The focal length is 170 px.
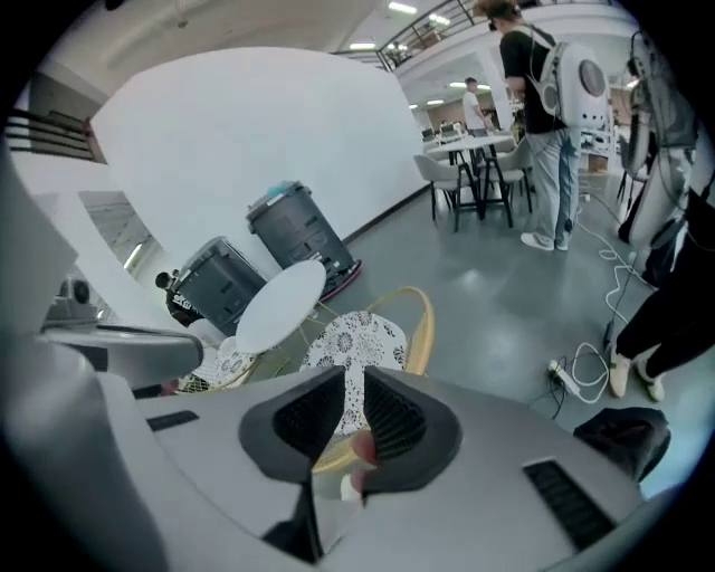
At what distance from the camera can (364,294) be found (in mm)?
1484

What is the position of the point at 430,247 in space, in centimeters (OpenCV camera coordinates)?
(69.9, -35.6, 153.2)

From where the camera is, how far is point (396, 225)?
2.171m

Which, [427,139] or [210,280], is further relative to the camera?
[427,139]

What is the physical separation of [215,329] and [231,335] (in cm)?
41.0

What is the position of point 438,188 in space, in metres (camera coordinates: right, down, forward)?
(0.825, -0.986, 1.500)

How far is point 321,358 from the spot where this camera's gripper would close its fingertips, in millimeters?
576

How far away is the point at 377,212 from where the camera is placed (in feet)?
7.860

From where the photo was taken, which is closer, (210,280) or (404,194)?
(210,280)

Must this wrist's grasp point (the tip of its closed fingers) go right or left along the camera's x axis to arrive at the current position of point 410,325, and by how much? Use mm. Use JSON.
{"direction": "right", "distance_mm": 354}

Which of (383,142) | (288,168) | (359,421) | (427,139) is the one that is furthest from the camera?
(427,139)

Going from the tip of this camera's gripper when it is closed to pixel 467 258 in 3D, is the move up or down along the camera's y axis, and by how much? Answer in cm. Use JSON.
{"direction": "up", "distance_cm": 26.4}

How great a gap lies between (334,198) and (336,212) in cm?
19.1

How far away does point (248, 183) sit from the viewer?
1522 mm

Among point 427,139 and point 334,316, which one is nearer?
point 334,316

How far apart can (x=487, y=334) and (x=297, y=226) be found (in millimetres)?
1509

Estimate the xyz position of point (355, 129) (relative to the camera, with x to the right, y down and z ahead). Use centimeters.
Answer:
(-2.7, -205.3, 176.7)

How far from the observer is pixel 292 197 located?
1174 mm

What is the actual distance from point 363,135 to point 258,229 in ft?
6.234

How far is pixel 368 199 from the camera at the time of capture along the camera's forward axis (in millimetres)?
2251

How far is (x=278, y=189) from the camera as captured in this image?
1.098 meters

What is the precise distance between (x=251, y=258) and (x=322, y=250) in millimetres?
1047

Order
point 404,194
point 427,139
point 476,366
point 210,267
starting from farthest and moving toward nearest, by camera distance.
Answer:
point 427,139
point 404,194
point 210,267
point 476,366

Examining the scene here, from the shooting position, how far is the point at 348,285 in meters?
1.678

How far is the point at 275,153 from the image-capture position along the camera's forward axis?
4.973 feet

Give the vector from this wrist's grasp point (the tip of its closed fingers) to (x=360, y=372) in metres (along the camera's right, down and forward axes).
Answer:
(0.015, 0.230, 0.401)

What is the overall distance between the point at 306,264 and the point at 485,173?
1.785 metres
